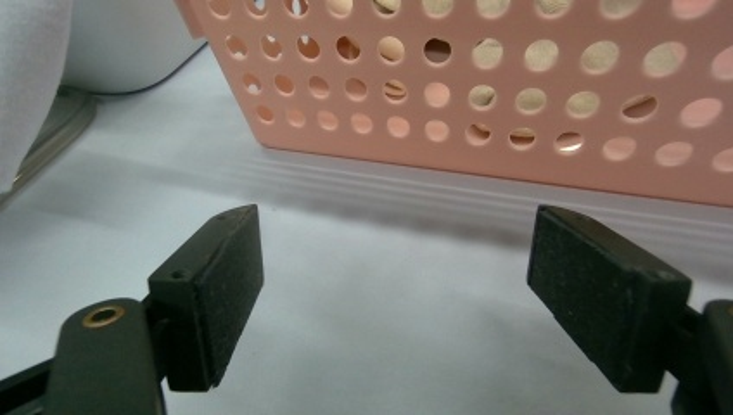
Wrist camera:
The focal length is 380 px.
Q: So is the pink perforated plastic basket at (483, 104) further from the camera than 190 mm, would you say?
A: No
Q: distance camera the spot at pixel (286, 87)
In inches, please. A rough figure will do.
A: About 6 in
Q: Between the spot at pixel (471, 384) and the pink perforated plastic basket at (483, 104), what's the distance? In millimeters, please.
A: About 89 mm
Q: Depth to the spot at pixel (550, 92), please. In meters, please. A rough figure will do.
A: About 0.12 m
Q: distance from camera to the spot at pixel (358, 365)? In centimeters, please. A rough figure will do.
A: About 11 cm
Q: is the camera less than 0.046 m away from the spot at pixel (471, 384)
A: No
